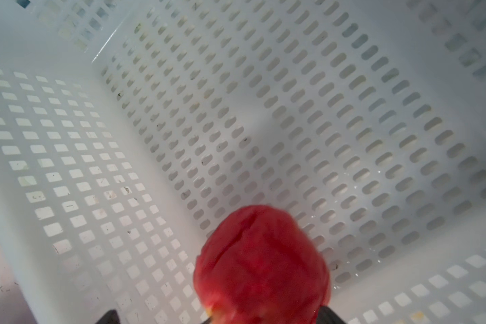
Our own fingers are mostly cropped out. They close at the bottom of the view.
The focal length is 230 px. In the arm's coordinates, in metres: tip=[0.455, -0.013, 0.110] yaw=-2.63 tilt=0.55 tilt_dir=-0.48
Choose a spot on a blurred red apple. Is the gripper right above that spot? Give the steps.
Blurred red apple: pixel (260, 282)
Where the gripper would land: (229, 286)
Gap right in the picture: about 0.016 m
Gap up in the picture: about 0.002 m
Picture right, in the arm's axes = (cos(yaw), sin(yaw)) = (cos(-2.63), sin(-2.63)) = (-0.872, -0.490)
Picture up, in the arm's axes = (-sin(yaw), cos(yaw)) = (0.490, -0.872)
Move = gap right * picture right + gap up * picture up = 0.016 * (-0.872, -0.490) + 0.002 * (0.490, -0.872) = (-0.013, -0.010) m
New position = tip + move = (0.455, -0.013) + (-0.013, -0.010) = (0.442, -0.023) m
Length of the move = sqrt((-0.013)^2 + (-0.010)^2) = 0.016 m
Lined up (within 0.02 m)? 0.016 < 0.02, so yes
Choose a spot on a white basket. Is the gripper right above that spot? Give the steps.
White basket: pixel (271, 99)
Where the gripper would land: (229, 286)
Gap right in the picture: about 0.017 m
Gap up in the picture: about 0.110 m
Picture right, in the arm's axes = (cos(yaw), sin(yaw)) = (cos(-2.63), sin(-2.63)) = (-0.872, -0.490)
Picture up, in the arm's axes = (-sin(yaw), cos(yaw)) = (0.490, -0.872)
Move = gap right * picture right + gap up * picture up = 0.017 * (-0.872, -0.490) + 0.110 * (0.490, -0.872) = (0.039, -0.104) m
New position = tip + move = (0.455, -0.013) + (0.039, -0.104) = (0.494, -0.117) m
Length of the move = sqrt(0.039^2 + (-0.104)^2) = 0.111 m
Lined up (within 0.02 m)? 0.111 >= 0.02, so no
